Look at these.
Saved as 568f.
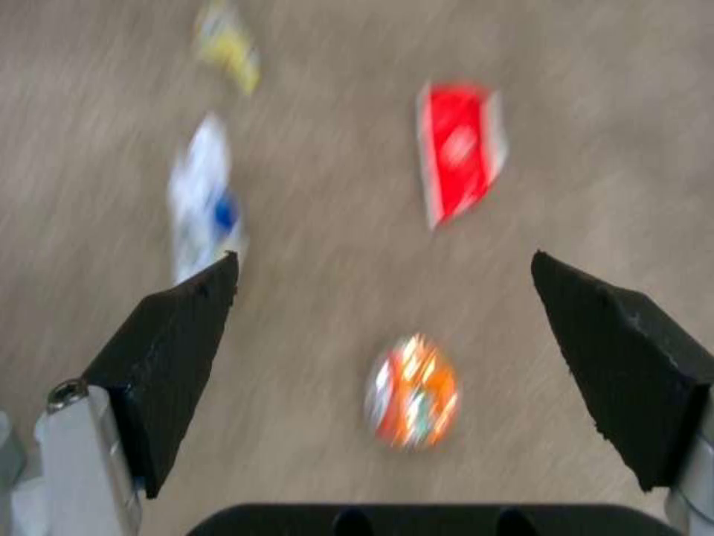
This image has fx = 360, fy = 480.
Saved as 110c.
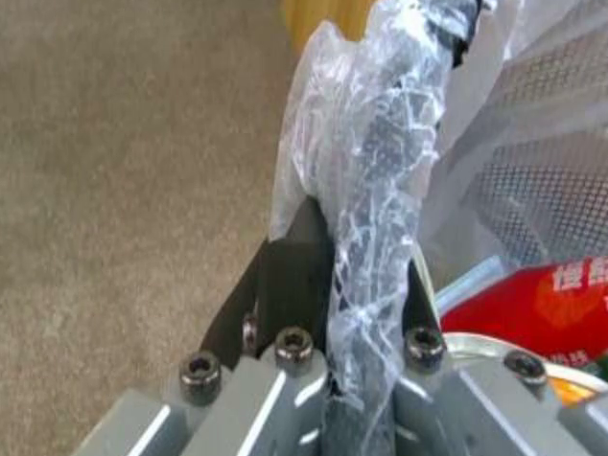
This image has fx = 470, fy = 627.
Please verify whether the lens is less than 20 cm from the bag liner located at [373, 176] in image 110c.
yes

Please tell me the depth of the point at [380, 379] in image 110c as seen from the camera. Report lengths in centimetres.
9.8 cm

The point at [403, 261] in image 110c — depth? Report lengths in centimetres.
10.2 cm

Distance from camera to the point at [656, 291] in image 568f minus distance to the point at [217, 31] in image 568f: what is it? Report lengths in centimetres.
10.6 cm

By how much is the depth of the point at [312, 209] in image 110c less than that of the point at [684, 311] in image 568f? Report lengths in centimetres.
47.2 cm

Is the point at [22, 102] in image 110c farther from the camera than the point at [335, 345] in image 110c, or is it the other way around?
the point at [22, 102] in image 110c

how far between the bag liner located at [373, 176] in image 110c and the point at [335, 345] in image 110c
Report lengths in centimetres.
2.9 cm

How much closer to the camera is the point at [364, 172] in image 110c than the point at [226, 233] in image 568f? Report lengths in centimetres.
30.8 cm

